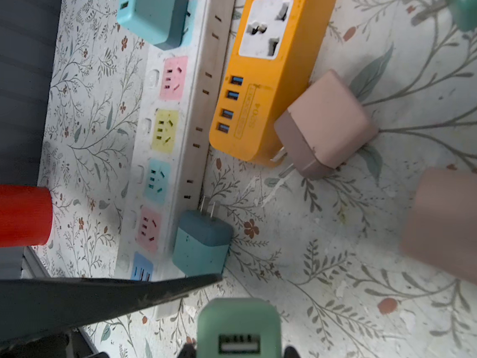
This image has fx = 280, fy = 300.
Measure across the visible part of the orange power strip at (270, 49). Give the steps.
Physical span ≈ 5.6 cm
Edges: (236, 38), (314, 64)
Span in pixels = √((314 - 236)² + (64 - 38)²) = 82 px
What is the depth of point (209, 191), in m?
0.252
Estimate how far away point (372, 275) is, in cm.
16.2
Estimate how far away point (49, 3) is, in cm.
54.8
